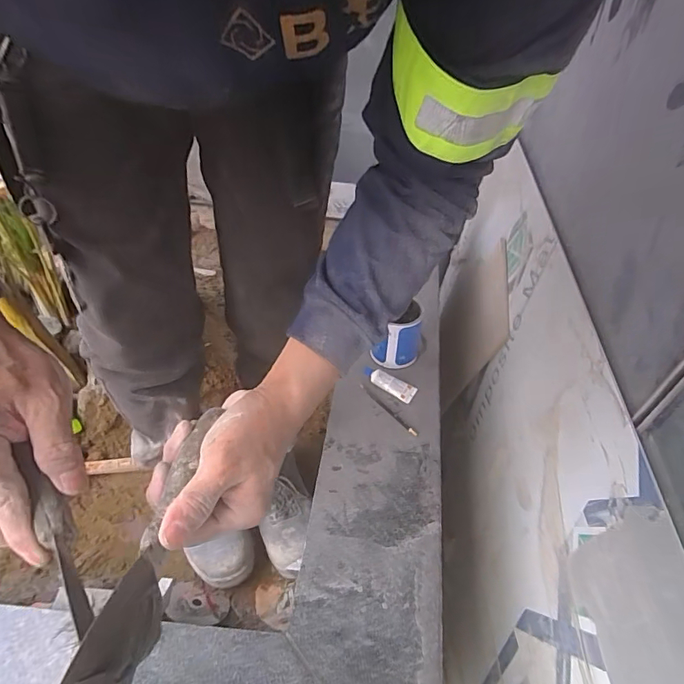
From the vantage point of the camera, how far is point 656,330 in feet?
1.764

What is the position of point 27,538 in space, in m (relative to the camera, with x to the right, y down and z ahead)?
(-0.176, 0.114, 0.247)

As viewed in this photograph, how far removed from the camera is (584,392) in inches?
25.90

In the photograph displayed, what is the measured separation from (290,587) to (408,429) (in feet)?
1.158

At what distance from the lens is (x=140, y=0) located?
0.213 metres

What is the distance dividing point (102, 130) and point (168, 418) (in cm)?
31.8

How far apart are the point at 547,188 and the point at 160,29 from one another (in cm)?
99.5

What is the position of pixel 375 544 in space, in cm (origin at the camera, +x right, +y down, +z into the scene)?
(5.6, 32.3, 64.8)

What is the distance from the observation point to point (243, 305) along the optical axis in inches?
20.64

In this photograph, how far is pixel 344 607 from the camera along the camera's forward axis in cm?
57.8

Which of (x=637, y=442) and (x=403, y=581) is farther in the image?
(x=403, y=581)

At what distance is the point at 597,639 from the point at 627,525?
0.156 metres

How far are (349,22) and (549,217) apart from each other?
2.804 feet

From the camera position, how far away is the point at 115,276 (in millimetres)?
415

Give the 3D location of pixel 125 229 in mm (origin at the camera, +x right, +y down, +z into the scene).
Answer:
(-188, -93, 422)

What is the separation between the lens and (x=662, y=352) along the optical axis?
1.704ft

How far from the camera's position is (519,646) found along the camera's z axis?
67.3 cm

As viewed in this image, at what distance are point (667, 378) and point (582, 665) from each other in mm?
396

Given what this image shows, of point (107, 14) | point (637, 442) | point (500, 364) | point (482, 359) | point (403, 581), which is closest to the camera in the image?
point (107, 14)

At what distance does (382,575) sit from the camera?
615 millimetres

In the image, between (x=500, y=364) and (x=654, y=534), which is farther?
(x=500, y=364)

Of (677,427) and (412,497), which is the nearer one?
(677,427)

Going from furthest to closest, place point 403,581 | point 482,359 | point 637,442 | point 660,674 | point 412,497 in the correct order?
point 482,359 > point 412,497 > point 403,581 > point 637,442 > point 660,674
